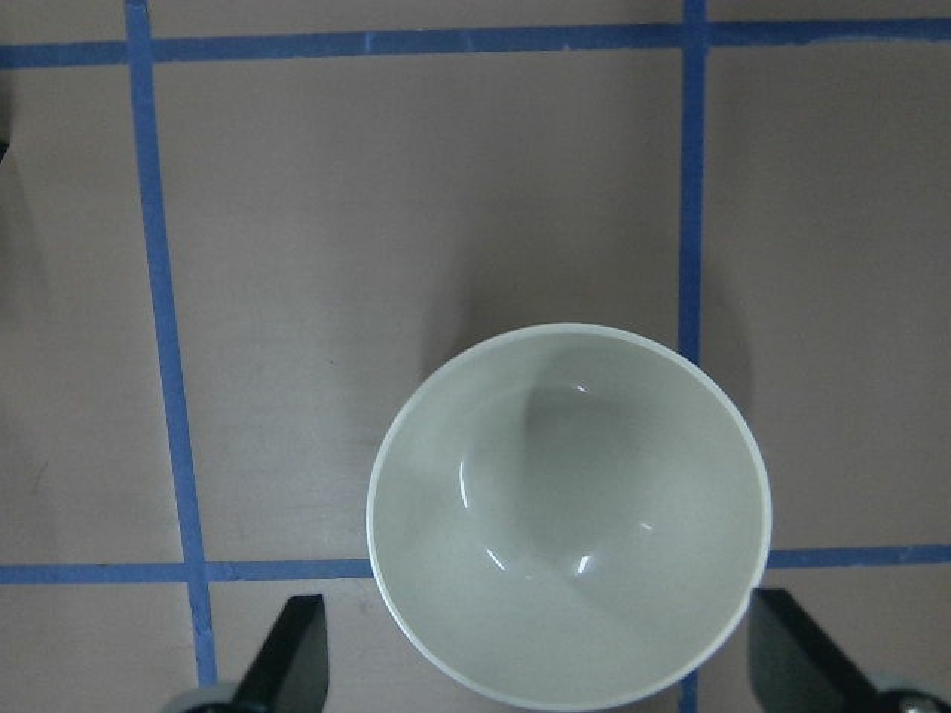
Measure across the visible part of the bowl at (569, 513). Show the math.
Physical span: about 15.0 cm
Edge pixels: (367, 516), (770, 516)
Span in pixels = 770 - 367 = 403 px
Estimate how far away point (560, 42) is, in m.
0.290
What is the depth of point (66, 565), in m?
0.335
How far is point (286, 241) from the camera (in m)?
0.308
